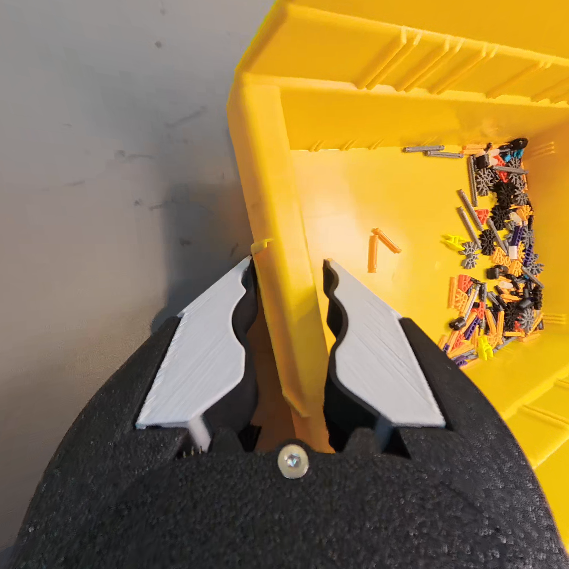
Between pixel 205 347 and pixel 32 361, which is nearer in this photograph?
pixel 205 347

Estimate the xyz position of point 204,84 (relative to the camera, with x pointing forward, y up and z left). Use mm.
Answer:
(145, 105, 42)

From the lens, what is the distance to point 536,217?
0.24 meters

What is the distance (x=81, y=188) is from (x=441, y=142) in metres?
0.23

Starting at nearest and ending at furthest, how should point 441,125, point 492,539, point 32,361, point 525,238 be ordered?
point 492,539
point 32,361
point 441,125
point 525,238

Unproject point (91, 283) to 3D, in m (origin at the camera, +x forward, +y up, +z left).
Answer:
(0.127, 0.000, 0.089)

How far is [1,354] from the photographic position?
0.378ft

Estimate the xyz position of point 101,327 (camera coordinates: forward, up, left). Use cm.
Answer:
(12.8, -2.0, 8.6)

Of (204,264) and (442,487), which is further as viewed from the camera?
(204,264)

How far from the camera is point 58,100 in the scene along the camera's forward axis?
122 mm

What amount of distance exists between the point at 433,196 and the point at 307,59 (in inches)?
5.92

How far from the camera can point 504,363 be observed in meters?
0.22

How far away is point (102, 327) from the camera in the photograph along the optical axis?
12.9cm

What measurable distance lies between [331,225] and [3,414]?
0.600 feet

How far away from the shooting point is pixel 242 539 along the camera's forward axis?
42 millimetres

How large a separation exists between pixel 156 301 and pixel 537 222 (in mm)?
327

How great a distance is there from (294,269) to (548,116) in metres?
0.24

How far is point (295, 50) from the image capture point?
94mm

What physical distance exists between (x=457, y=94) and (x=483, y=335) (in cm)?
18.6

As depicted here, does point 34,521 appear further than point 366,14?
No

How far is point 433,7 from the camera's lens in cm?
9.0

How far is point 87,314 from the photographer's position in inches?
4.98

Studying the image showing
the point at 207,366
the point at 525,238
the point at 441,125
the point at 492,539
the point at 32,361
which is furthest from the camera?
the point at 525,238
